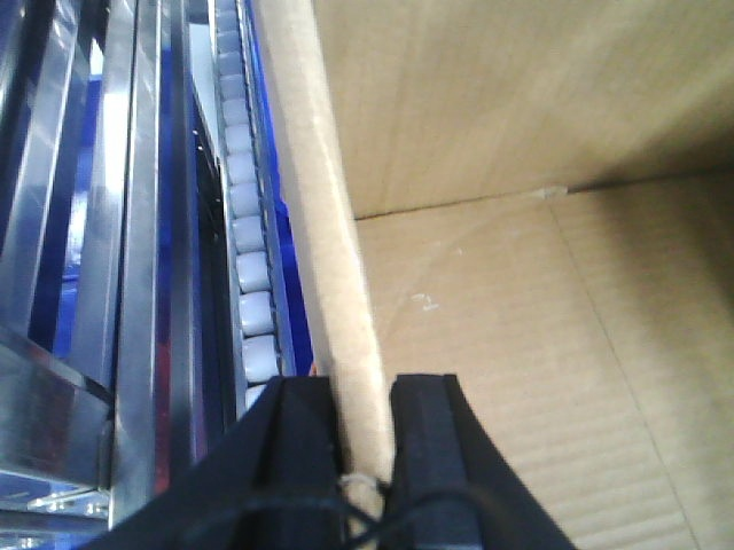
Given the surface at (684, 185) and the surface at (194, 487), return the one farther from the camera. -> The surface at (684, 185)
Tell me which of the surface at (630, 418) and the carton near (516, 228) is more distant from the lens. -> The carton near (516, 228)
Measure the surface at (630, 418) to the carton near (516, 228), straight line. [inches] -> 4.6 inches
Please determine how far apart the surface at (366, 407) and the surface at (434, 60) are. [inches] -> 6.9 inches
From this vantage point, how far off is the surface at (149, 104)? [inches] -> 18.9 inches
